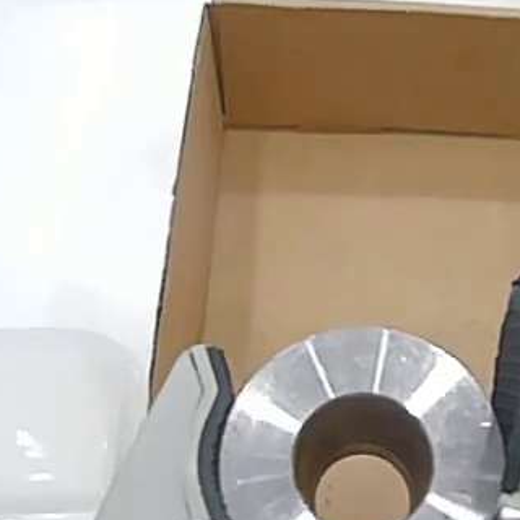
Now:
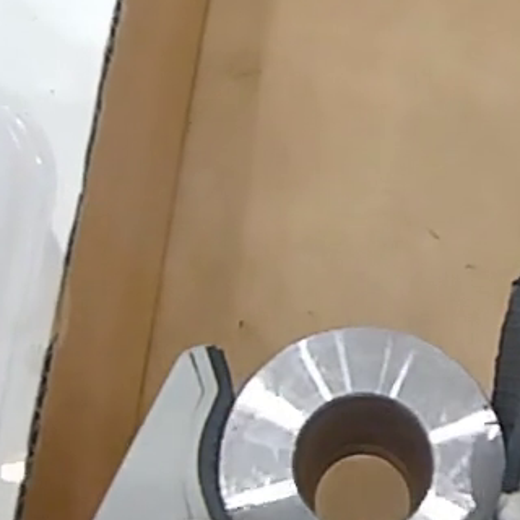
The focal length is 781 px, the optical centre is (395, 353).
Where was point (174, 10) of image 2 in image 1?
[190, 278]
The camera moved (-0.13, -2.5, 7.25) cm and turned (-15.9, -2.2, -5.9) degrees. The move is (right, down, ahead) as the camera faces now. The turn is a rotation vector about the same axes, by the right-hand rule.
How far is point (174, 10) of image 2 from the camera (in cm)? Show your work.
Same point in image 1: (190, 278)
Lens distortion: small
With the camera's turn undone = (190, 278) rotated by (15.9, 2.2, 5.9) degrees = (229, 28)
Shift in x = 229 - 174 = 55 px
Pixels from centre = 229 - 395 = -166 px
Depth = (focal length * move right - pixels from centre * move ahead) / shift = (781 * (-0.13) - (-166) * 7.25) / 55 = (-101.53 - (-1203.5)) / 55 = 1101.97 / 55 = 20.0 cm
